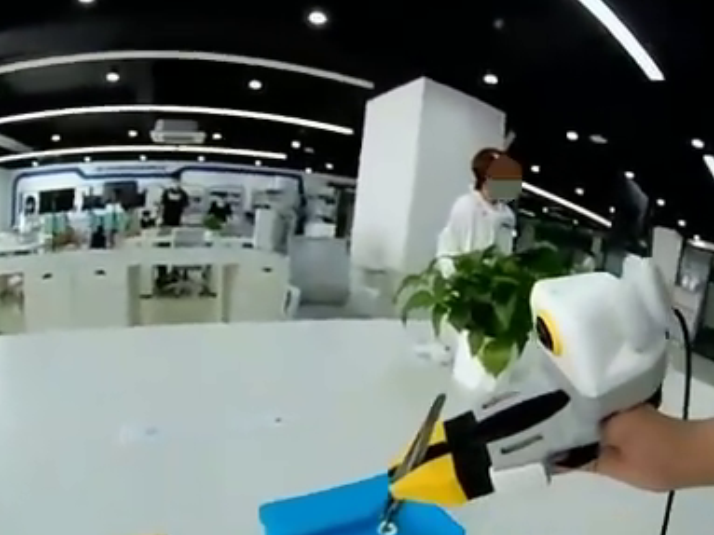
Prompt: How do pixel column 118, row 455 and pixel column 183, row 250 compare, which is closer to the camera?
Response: pixel column 118, row 455

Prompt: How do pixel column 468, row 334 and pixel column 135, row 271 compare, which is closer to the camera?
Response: pixel column 468, row 334

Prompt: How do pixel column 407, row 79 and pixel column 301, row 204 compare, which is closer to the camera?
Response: pixel column 407, row 79

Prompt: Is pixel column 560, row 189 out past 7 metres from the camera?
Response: nope

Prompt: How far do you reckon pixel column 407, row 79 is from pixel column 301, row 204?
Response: 2.75 metres

